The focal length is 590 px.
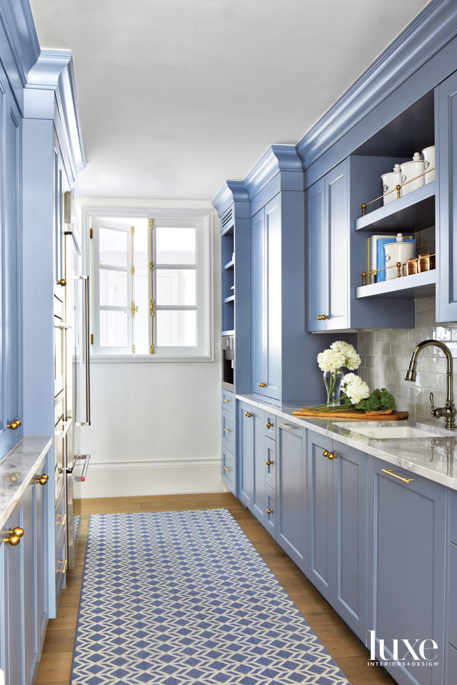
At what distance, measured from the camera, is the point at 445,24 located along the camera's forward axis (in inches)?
80.6

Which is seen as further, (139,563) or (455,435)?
(139,563)

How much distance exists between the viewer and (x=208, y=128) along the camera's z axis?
11.3ft

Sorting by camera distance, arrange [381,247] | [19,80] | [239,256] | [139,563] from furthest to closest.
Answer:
1. [239,256]
2. [139,563]
3. [381,247]
4. [19,80]

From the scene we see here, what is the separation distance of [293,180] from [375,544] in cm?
235

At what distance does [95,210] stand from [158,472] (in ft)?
7.66

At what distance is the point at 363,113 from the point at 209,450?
130 inches

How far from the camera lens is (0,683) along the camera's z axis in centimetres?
135

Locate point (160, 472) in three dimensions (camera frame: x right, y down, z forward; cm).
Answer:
(-60, 114, 518)

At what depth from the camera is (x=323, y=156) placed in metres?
3.40

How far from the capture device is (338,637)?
8.36ft

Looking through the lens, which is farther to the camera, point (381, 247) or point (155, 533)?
point (155, 533)

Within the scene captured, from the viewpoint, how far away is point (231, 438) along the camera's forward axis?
475cm

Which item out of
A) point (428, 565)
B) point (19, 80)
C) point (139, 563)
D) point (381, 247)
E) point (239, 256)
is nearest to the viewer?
point (428, 565)

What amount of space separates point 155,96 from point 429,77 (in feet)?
4.54

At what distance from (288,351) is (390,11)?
6.56 feet

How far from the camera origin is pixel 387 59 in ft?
8.01

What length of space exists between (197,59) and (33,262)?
1.13 meters

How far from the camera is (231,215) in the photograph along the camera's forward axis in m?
4.67

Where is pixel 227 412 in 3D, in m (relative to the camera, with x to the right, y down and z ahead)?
(-0.01, 0.59, 4.94)

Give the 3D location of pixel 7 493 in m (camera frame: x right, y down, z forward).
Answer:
(-0.56, 0.38, 1.49)

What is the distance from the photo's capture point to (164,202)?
5227mm

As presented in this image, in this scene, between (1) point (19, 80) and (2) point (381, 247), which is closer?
(1) point (19, 80)
